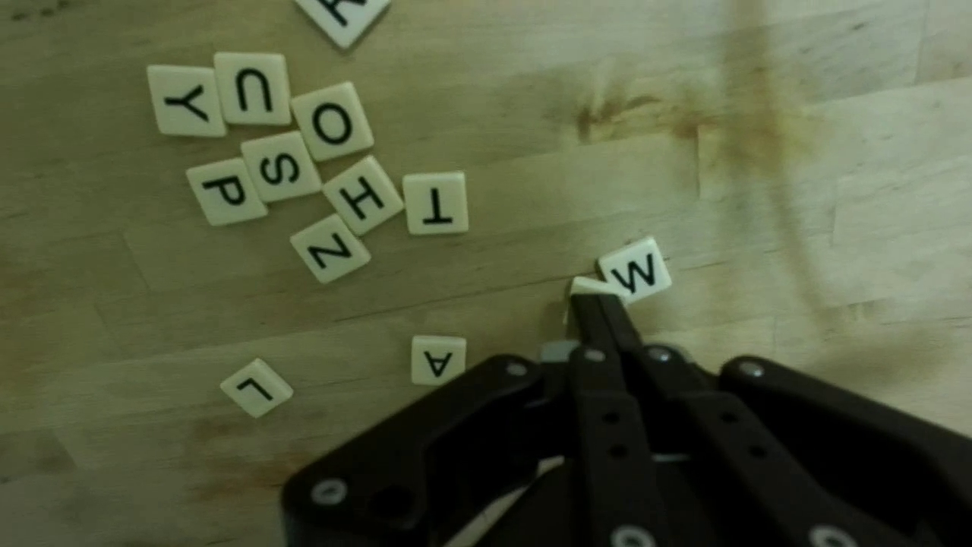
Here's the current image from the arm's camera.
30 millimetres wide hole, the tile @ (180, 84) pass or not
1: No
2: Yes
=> 2
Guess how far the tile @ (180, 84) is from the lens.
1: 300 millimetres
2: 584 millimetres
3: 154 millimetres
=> 3
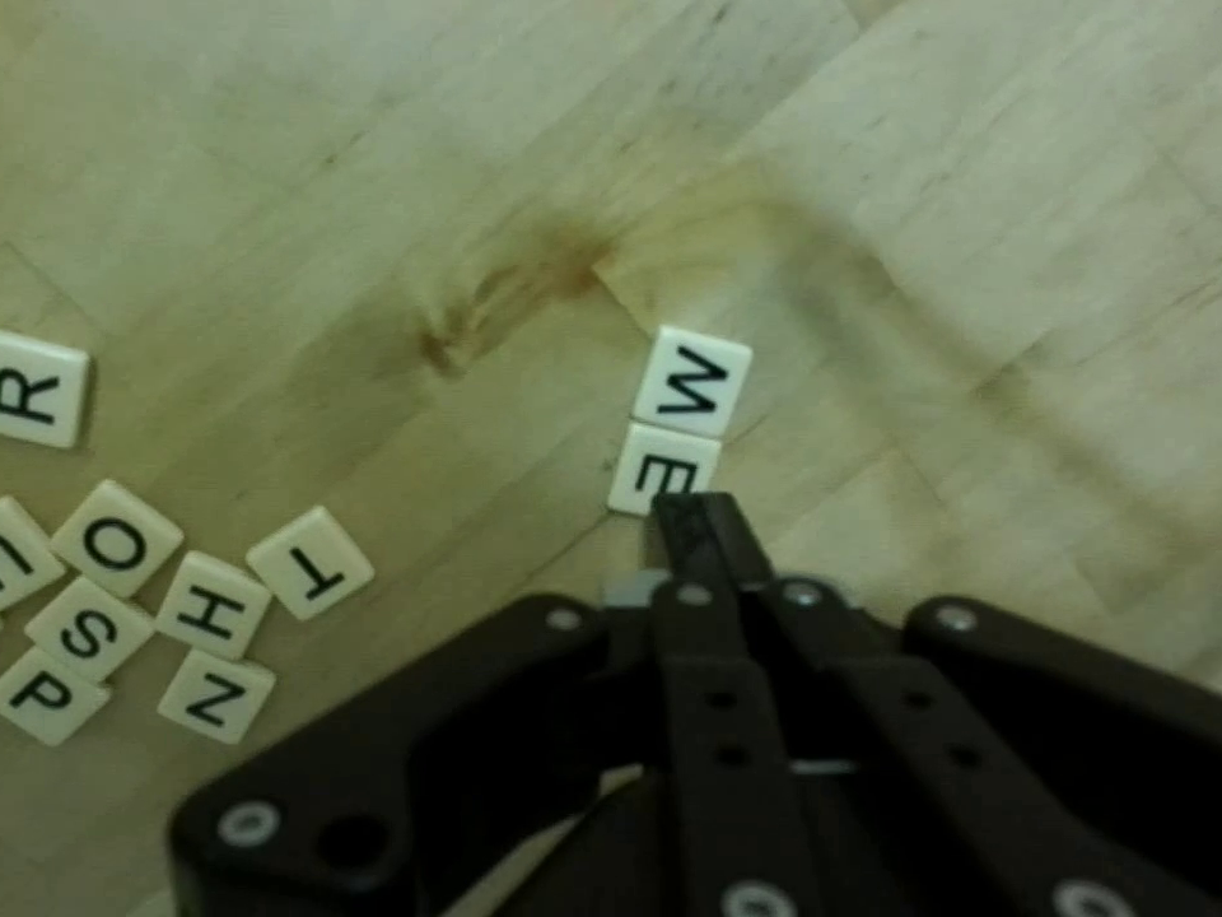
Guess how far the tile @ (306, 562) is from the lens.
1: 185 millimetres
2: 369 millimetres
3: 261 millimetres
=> 1
